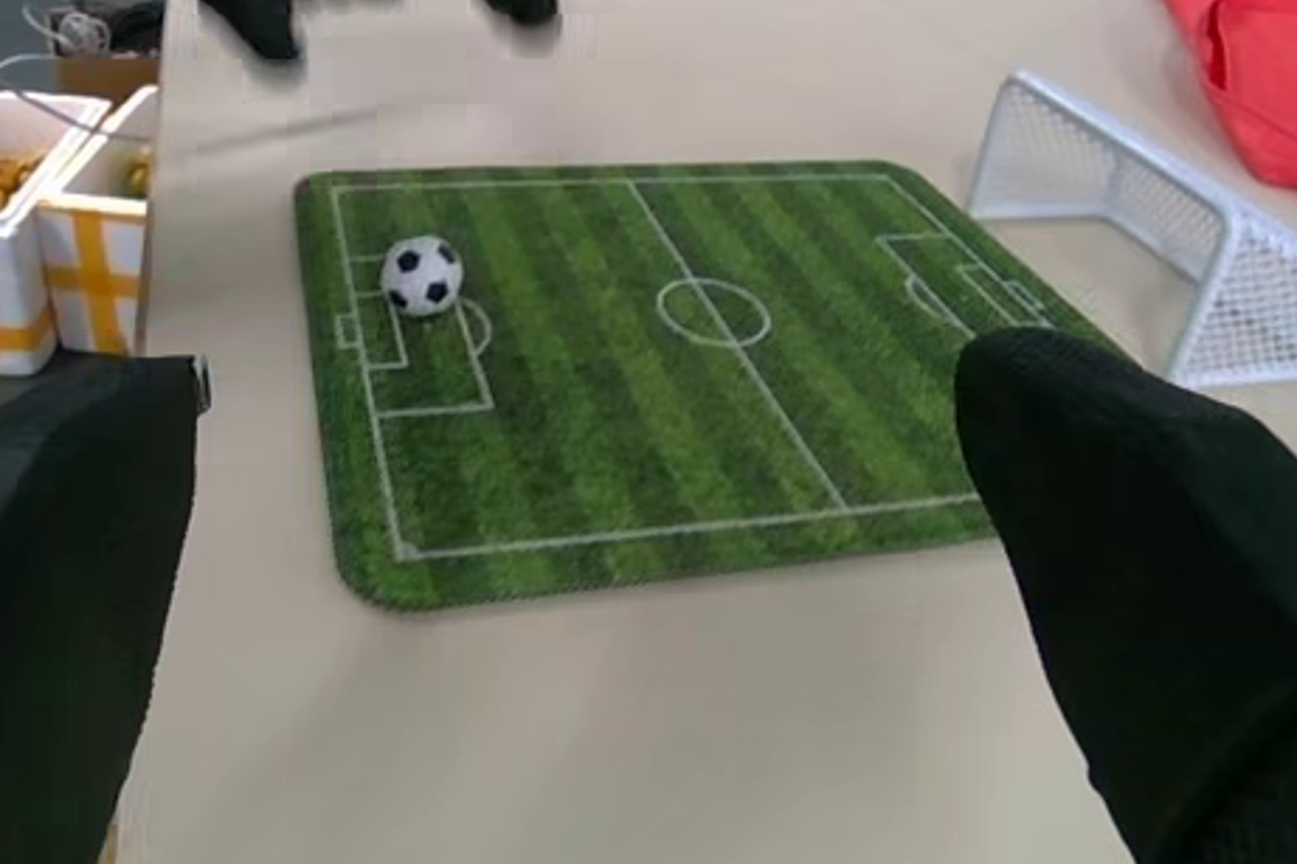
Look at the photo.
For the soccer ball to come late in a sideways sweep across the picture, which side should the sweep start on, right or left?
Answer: Right
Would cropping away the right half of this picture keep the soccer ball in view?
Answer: Yes
